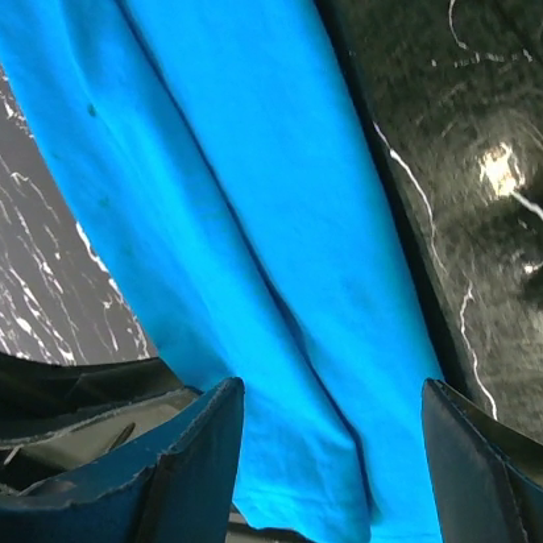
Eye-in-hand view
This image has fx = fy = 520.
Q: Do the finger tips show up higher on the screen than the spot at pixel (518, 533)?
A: Yes.
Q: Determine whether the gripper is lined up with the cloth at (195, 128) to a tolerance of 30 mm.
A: No.
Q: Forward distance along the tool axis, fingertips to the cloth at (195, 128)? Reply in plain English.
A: Only counting the approach direction, the cloth at (195, 128) is forward of the fingertip plane by 112 mm.
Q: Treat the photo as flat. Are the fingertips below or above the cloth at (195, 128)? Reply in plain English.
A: The fingertips appear below the cloth at (195, 128) in the photo.
